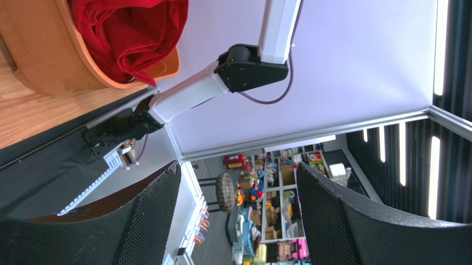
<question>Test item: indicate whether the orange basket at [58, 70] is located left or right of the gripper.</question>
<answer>Hmm, left.</answer>
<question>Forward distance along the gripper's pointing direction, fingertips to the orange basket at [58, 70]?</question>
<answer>Close to 9.7 in.</answer>
